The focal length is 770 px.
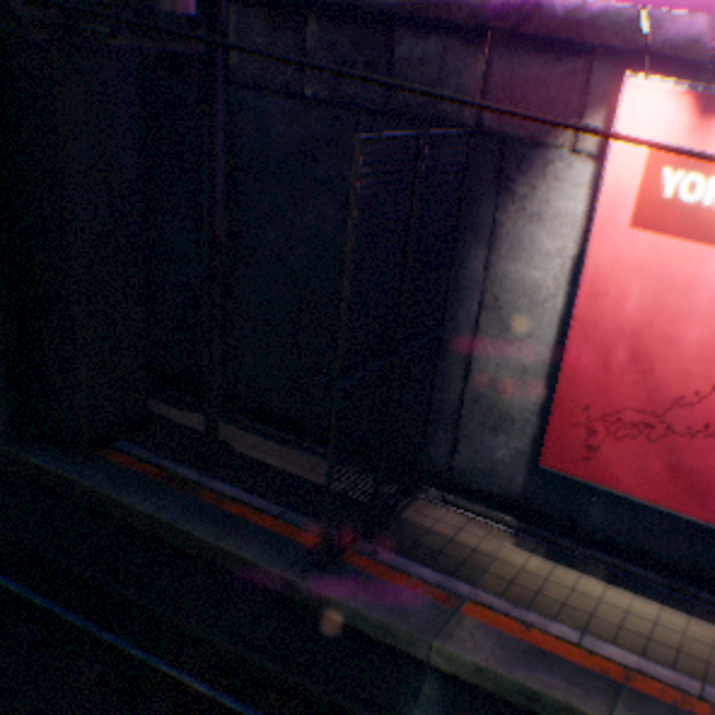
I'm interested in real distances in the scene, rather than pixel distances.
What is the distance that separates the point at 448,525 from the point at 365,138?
5.24 meters

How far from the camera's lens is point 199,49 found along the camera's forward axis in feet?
29.5

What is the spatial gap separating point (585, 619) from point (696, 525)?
1.86 m

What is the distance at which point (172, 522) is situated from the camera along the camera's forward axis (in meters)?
9.78

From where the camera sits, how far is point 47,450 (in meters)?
11.2

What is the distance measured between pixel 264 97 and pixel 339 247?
2101mm

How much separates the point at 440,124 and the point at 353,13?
165cm

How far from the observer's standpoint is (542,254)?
9.20 metres

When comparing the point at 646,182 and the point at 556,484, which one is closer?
the point at 646,182

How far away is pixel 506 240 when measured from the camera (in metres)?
9.40

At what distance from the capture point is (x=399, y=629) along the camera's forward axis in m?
8.28

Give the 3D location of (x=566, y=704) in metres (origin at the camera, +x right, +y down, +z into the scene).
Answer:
(2.15, 3.55, 7.36)

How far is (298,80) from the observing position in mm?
10344

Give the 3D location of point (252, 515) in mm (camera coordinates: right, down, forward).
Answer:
(-1319, 2096, 10062)

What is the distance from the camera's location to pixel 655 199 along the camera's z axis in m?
7.73

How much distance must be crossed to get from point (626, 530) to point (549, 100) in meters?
5.24

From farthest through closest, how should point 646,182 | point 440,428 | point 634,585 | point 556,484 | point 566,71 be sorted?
point 440,428 > point 556,484 > point 634,585 > point 566,71 > point 646,182

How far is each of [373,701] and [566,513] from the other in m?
3.51

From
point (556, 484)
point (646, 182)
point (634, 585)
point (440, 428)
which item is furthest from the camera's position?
point (440, 428)

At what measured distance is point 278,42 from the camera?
10.3 metres

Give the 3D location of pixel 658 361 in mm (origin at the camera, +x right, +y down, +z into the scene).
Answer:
(3269, 56, 8090)

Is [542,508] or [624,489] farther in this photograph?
[542,508]

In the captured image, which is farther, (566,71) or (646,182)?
(566,71)
